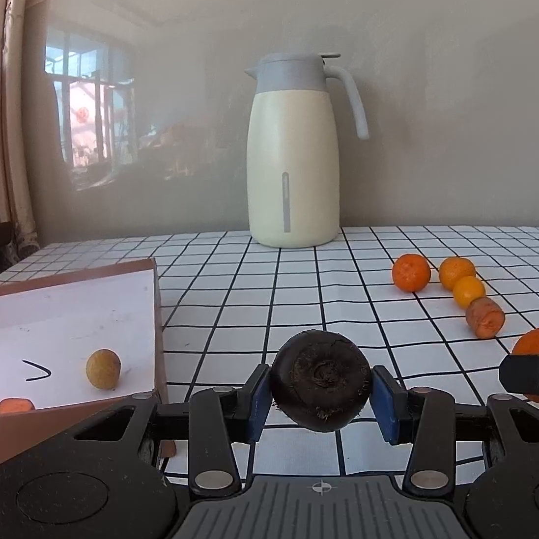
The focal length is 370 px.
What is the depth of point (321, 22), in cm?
49.3
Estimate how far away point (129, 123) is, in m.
0.537
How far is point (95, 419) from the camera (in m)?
0.075
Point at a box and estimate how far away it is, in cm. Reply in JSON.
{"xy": [23, 339], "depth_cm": 25.8}
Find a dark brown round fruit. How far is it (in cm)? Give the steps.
Location: (321, 375)
Opposite edges: (281, 348), (359, 411)
Apparent size = sqrt((359 - 281)^2 + (411 - 348)^2) = 100 px
Real size ≈ 3.9 cm
Distance = focal length * real size / apparent size = 370 * 3.9 / 100 = 14.4 cm
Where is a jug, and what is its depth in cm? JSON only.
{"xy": [293, 144], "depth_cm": 44.3}
